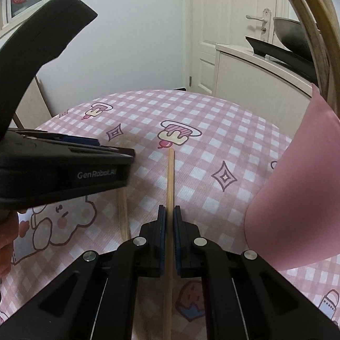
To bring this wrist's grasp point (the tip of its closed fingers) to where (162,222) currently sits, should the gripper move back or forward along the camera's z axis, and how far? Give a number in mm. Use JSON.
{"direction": "back", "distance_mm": 27}

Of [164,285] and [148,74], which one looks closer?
[164,285]

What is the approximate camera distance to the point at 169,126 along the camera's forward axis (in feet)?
0.649

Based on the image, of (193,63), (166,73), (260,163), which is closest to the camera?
(260,163)

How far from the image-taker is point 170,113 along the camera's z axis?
217mm

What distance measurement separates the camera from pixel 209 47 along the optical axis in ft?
3.153

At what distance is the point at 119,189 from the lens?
14.2 cm

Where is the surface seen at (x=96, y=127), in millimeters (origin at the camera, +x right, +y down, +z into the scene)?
(-103, -60, 206)

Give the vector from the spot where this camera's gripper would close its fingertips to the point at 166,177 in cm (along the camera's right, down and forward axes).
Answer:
(-0.2, -3.0, 2.0)

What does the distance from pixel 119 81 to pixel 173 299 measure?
1.543 metres

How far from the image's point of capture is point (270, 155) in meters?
0.164

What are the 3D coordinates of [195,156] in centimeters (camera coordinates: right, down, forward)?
(2.6, -1.4, 16.4)

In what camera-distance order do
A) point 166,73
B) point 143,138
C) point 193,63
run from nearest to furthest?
point 143,138 → point 193,63 → point 166,73

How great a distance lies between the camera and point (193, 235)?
9.0cm

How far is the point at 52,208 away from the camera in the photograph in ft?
0.422

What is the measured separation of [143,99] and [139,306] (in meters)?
0.270

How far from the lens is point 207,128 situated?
0.192m

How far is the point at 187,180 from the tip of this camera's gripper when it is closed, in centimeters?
3.7

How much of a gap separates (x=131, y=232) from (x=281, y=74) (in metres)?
0.379

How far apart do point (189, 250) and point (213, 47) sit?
132.3cm

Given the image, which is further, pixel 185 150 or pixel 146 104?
pixel 146 104

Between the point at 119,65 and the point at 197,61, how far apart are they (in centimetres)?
68.2

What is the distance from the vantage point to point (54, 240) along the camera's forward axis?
109mm

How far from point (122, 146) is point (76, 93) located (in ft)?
4.621

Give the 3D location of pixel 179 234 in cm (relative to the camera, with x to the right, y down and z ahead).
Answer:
(0.6, 3.8, 8.9)

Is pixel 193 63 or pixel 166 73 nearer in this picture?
pixel 193 63

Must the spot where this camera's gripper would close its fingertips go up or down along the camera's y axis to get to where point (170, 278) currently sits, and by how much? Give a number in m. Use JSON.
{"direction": "down", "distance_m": 0.039}
